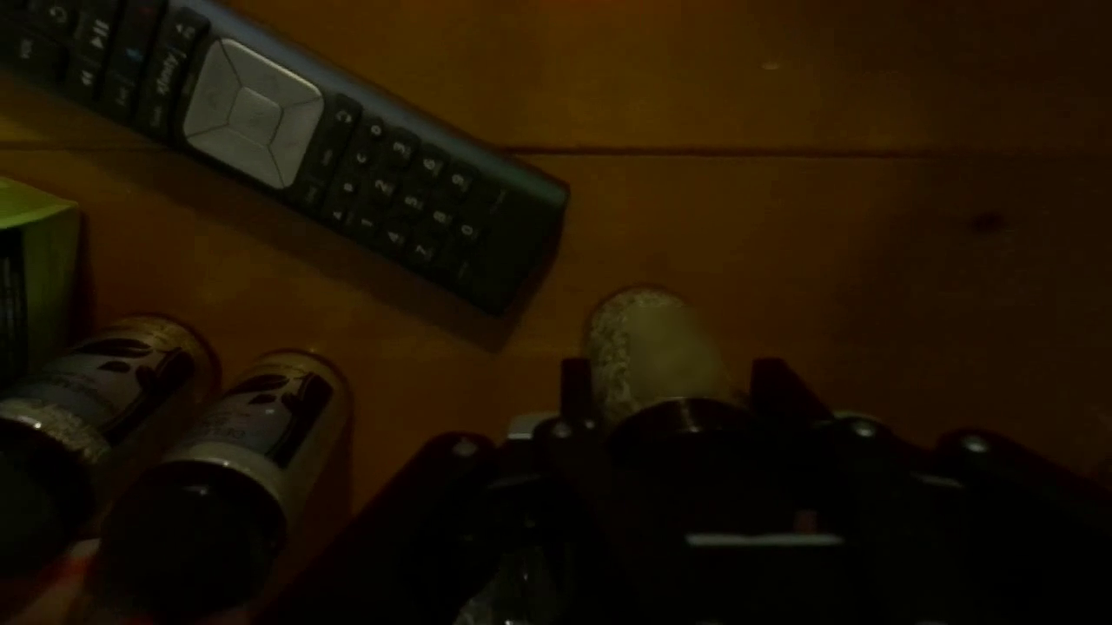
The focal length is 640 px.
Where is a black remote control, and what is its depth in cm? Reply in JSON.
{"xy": [168, 63], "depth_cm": 19.2}
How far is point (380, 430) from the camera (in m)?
0.27
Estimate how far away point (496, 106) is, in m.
0.22
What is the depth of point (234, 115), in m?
0.20
